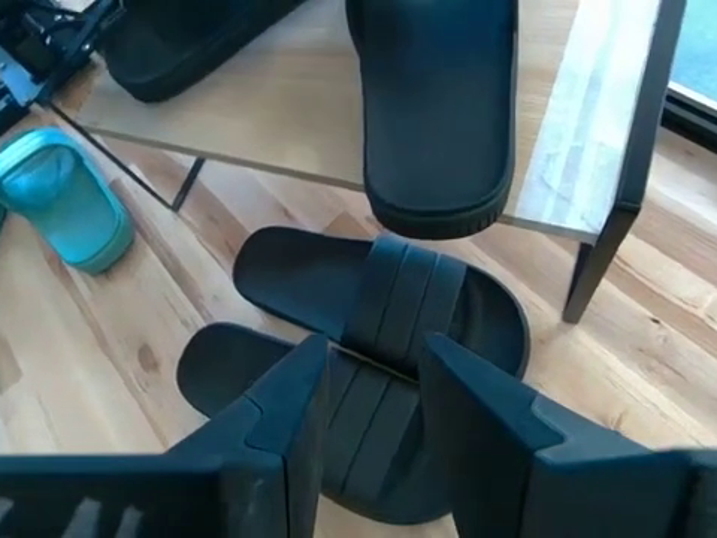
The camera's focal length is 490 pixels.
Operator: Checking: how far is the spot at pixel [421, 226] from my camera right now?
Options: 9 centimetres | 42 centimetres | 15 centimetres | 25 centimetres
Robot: 25 centimetres
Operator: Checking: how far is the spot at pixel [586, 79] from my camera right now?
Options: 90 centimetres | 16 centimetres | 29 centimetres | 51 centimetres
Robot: 29 centimetres
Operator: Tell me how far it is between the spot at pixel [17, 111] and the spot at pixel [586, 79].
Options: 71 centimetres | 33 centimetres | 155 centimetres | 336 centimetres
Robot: 71 centimetres
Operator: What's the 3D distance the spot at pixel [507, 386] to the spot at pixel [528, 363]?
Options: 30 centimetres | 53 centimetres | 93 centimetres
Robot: 30 centimetres
